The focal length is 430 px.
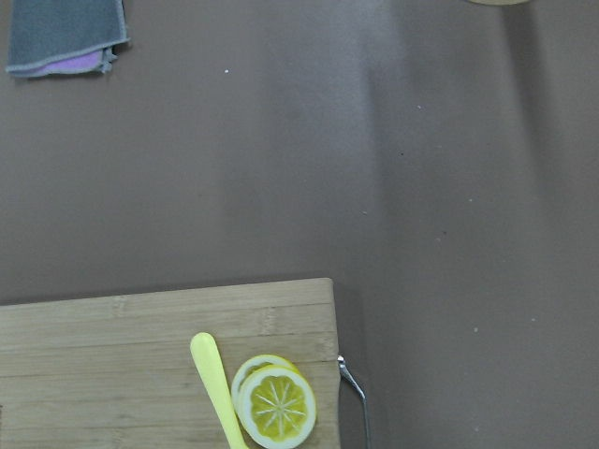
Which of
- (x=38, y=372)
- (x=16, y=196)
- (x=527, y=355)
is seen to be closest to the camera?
(x=527, y=355)

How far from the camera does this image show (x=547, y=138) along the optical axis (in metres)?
0.352

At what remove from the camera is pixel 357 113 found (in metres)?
0.385

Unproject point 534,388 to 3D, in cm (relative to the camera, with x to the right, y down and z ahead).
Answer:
(17.7, 12.5, 32.6)

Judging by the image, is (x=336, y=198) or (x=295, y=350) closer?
(x=295, y=350)

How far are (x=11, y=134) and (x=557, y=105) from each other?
1.701 ft

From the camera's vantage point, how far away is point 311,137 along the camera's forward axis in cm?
38.9

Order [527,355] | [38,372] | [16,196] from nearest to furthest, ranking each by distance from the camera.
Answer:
[527,355] < [38,372] < [16,196]

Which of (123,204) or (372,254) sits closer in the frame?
(372,254)

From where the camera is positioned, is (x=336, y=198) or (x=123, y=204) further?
(x=123, y=204)

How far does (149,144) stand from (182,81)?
0.226ft

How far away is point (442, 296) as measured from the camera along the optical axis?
348 mm

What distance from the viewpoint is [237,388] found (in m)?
0.339

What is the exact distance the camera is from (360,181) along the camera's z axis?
0.375 metres

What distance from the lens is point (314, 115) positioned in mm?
392

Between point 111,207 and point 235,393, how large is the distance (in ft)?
0.690

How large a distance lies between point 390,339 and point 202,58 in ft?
1.027

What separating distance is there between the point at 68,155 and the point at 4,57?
14.7 centimetres

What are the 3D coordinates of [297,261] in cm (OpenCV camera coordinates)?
(-0.3, 3.3, 37.3)

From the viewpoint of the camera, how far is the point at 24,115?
447 millimetres

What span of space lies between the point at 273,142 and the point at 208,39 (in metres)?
0.128

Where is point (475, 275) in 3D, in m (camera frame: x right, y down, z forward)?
(0.140, 0.042, 0.346)

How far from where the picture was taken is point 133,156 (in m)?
0.417
